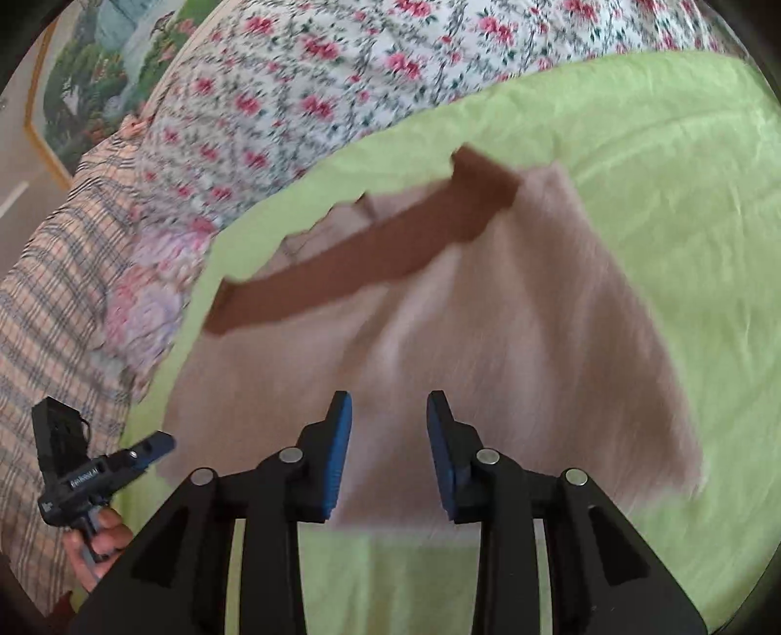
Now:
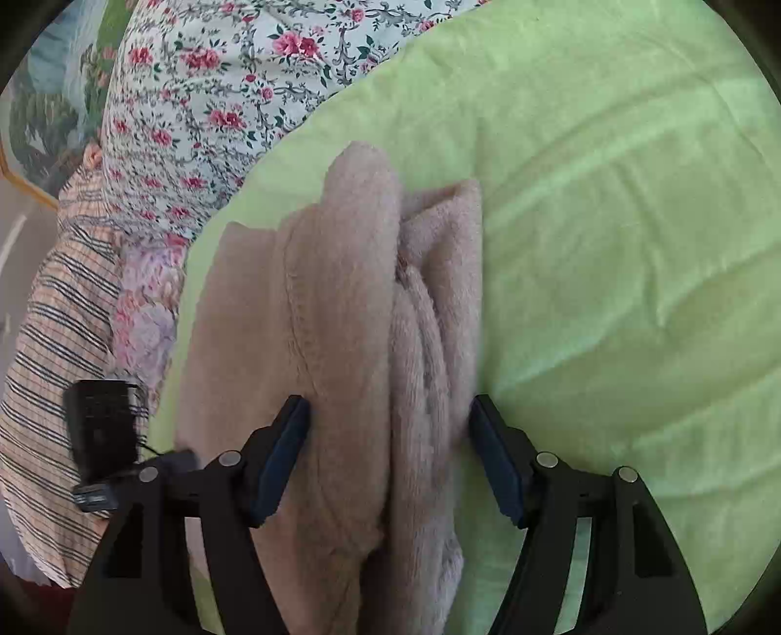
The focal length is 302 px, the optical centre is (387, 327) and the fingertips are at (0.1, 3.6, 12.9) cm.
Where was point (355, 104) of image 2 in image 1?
[447, 119]
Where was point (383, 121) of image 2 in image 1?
[473, 132]
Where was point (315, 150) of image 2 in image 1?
[402, 147]
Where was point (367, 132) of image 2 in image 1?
[457, 138]
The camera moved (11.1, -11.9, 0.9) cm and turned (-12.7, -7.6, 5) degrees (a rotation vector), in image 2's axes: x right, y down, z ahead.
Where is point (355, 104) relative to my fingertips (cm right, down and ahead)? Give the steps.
Same point in image 1: (447, 119)
Lens distortion: too large to triangulate
Depth by eye ≈ 21.4 cm
Right of the camera ≈ -2.9 cm
Down from the camera ≈ -19.8 cm
From the fingertips = (right, down, depth) - fingertips = (-2.9, -19.8, 21.4) - (0.1, 3.6, 12.9) = (-3.0, -23.4, 8.5) cm
Between the fingers? no
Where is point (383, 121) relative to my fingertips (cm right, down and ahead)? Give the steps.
Same point in image 1: (473, 132)
Lens distortion: too large to triangulate
Depth by eye ≈ 19.4 cm
Right of the camera ≈ -0.3 cm
Down from the camera ≈ -15.9 cm
From the fingertips = (right, down, depth) - fingertips = (-0.3, -15.9, 19.4) - (0.1, 3.6, 12.9) = (-0.4, -19.5, 6.5) cm
Between the fingers? no
